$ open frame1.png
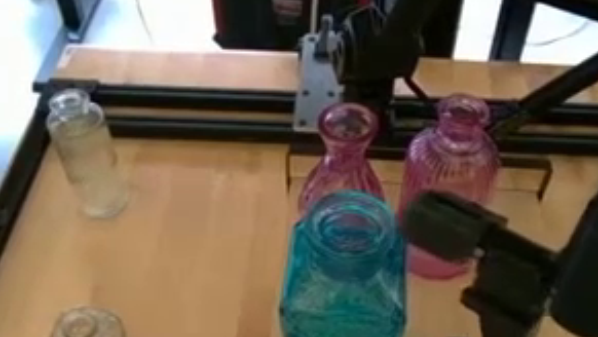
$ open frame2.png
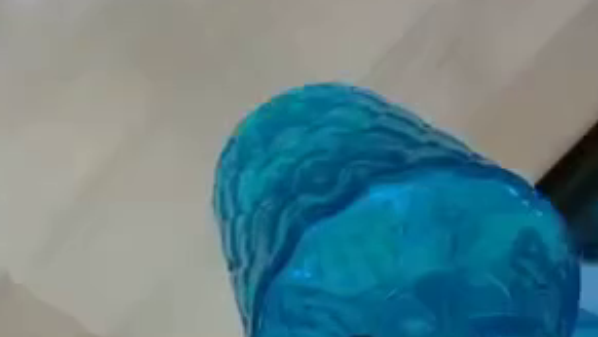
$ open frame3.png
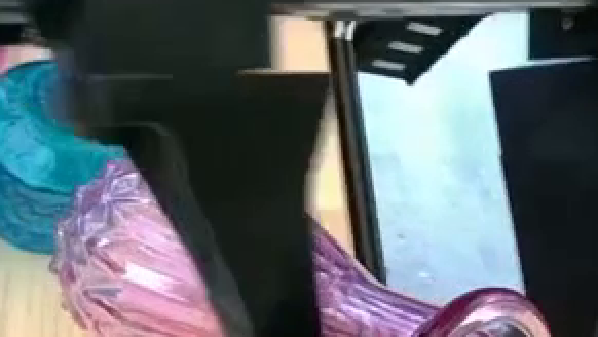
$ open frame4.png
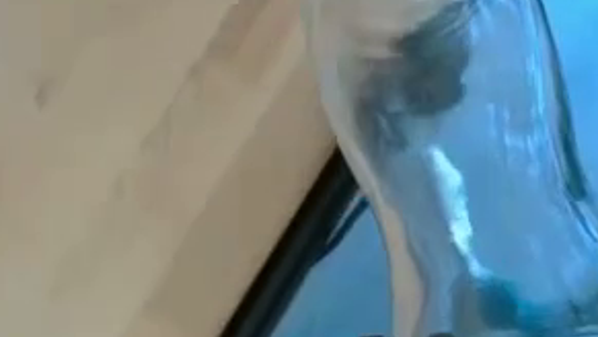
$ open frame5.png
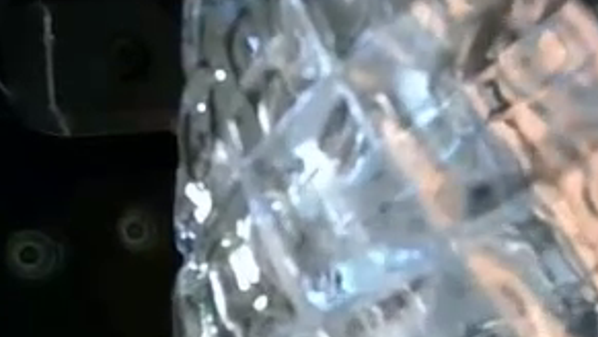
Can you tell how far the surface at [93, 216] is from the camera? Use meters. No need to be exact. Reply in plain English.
The camera is 0.11 meters from the surface at [93, 216].
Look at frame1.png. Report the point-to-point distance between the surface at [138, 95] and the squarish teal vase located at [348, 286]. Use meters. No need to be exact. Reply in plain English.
Around 0.55 meters.
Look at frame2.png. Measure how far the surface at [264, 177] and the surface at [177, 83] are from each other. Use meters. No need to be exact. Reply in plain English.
I get 0.11 meters.
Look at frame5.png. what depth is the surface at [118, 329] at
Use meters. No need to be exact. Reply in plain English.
Estimated at 0.11 meters.
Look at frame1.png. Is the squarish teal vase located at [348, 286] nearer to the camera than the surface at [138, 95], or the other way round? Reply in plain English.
the squarish teal vase located at [348, 286]
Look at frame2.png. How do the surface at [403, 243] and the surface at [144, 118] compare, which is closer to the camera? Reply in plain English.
It's the surface at [403, 243].
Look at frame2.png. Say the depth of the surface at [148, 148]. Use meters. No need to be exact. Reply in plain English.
That's 0.24 meters.
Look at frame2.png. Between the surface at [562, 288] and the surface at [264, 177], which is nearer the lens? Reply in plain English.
Going with the surface at [562, 288].
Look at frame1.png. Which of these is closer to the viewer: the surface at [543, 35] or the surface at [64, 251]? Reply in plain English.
the surface at [64, 251]
